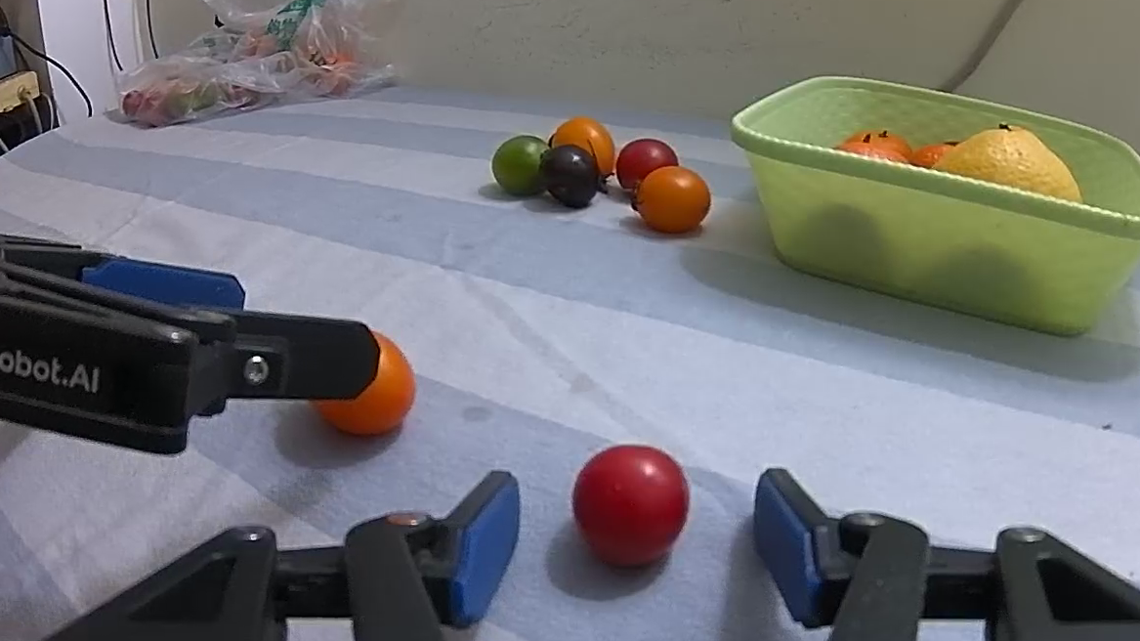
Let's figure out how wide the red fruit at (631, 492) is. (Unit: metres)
0.024 metres
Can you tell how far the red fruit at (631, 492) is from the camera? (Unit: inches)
5.6 inches
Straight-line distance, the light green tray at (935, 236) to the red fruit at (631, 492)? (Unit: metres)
0.151 metres
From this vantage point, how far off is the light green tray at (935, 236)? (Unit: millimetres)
233 millimetres
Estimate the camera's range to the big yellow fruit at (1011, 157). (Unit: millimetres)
229 millimetres
